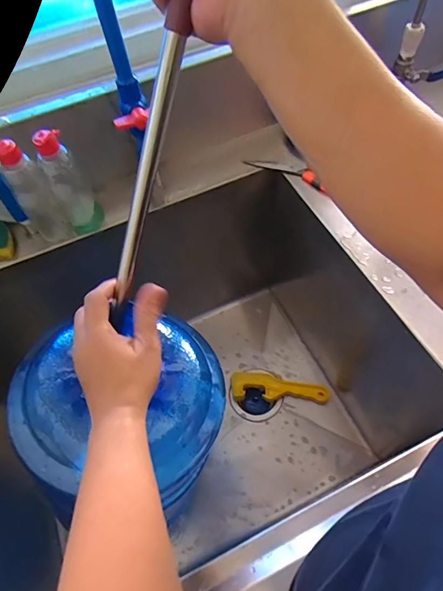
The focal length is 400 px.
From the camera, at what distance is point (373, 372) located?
31.92 inches

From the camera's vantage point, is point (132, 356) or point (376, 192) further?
point (132, 356)

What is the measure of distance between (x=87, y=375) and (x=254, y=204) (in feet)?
1.806

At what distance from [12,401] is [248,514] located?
488mm

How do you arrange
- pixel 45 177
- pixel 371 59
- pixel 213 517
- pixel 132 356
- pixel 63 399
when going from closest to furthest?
pixel 371 59 → pixel 132 356 → pixel 63 399 → pixel 45 177 → pixel 213 517

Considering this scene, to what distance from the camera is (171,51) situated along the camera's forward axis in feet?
0.914

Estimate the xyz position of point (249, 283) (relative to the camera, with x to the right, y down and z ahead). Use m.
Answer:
(0.067, -0.029, 0.964)

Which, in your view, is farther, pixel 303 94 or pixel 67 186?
pixel 67 186

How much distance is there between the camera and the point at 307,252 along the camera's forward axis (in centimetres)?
87.4

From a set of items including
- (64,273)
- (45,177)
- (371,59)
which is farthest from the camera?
(64,273)

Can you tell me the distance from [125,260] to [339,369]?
60.6 centimetres

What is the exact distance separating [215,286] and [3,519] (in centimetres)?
61.6

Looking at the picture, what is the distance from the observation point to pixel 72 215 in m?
0.578

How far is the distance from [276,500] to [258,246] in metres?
0.517

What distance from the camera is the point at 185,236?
896 mm

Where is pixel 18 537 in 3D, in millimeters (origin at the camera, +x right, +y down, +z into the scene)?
(-343, 409, 671)

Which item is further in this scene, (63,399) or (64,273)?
(64,273)

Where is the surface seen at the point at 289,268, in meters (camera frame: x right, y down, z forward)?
(0.157, -0.062, 0.920)

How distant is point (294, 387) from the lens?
2.747ft

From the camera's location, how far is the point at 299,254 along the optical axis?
2.906 ft

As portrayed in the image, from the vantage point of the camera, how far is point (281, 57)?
0.795ft

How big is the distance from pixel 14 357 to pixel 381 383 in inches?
30.35

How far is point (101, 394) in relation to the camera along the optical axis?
1.145 ft
